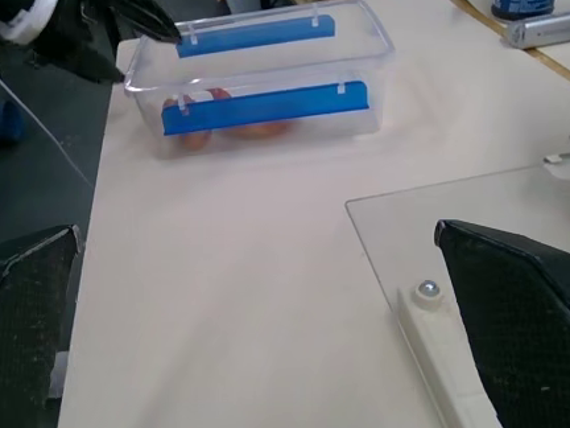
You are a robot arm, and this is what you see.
(1) Which has more distance from the camera: point (250, 350) or point (483, 357)?
Solution: Point (250, 350).
(2) How far away from the viewer does point (28, 11) sit?
Solution: 13.1 in.
(3) So how far away from us is point (509, 217) in this picture?
Solution: 12.8 in.
(4) Is point (411, 78) farther from the camera than point (165, 426), or is it the other way around?
Solution: Point (411, 78).
(5) Point (264, 414) — depth?
Solution: 9.6 in.
(6) What is the true 3D distance from point (264, 414) to point (483, 357)?
Solution: 6.8 in.
